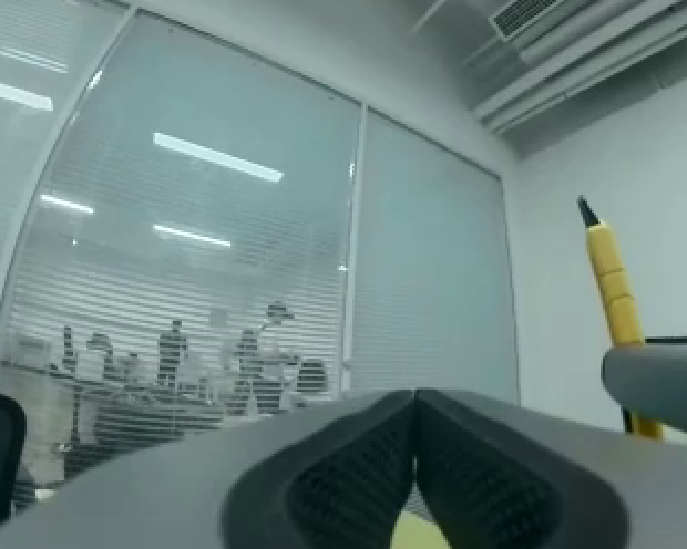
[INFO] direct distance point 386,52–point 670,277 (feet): 6.4
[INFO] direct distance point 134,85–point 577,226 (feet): 7.3
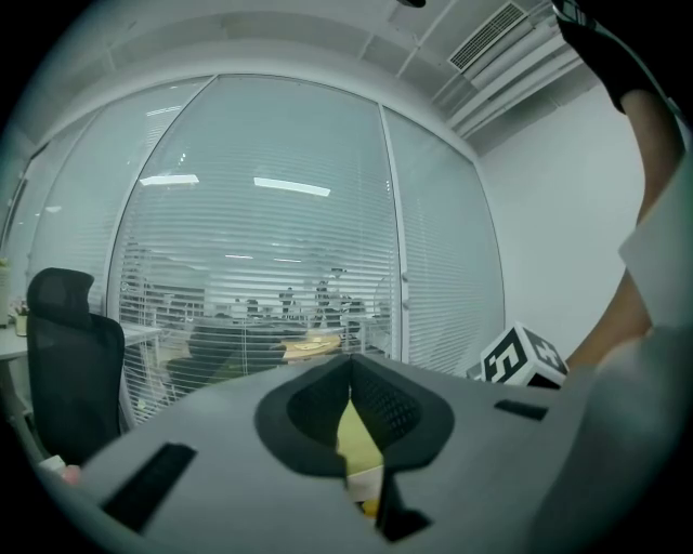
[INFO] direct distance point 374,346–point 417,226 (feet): 1.8
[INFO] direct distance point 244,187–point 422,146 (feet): 3.5
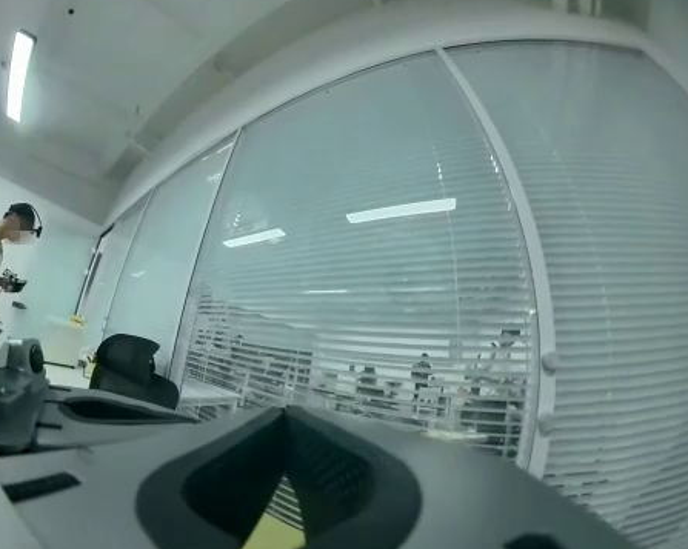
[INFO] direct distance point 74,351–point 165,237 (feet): 3.0
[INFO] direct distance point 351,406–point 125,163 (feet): 13.1
